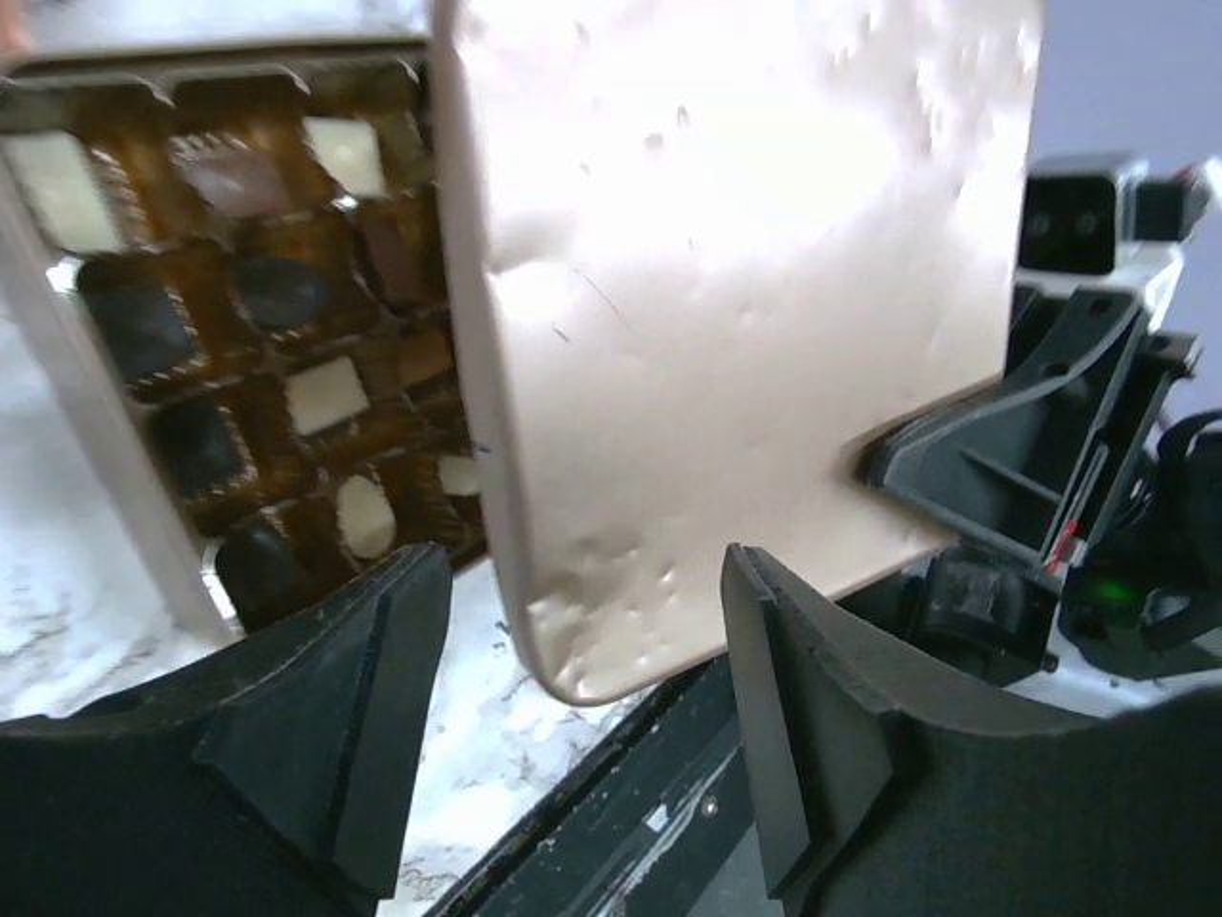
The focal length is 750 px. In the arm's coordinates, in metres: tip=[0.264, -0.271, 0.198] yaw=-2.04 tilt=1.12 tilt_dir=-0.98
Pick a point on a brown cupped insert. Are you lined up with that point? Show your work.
Brown cupped insert: pixel (260, 281)
Going straight down, the gripper lands at: (300, 533)
Offset right in the picture: about -0.013 m
Offset up in the picture: about 0.082 m
Picture right, in the arm's axes = (cos(yaw), sin(yaw)) = (cos(-2.04), sin(-2.04)) = (-0.452, -0.892)
Picture up, in the arm's axes = (-sin(yaw), cos(yaw)) = (0.892, -0.452)
Move = offset right * picture right + offset up * picture up = -0.013 * (-0.452, -0.892) + 0.082 * (0.892, -0.452) = (0.079, -0.025) m
Target = tip + move = (0.264, -0.271) + (0.079, -0.025) = (0.343, -0.296) m
Length of the move = sqrt(0.079^2 + (-0.025)^2) = 0.083 m
Lined up (within 0.02 m)? 0.083 >= 0.02, so no
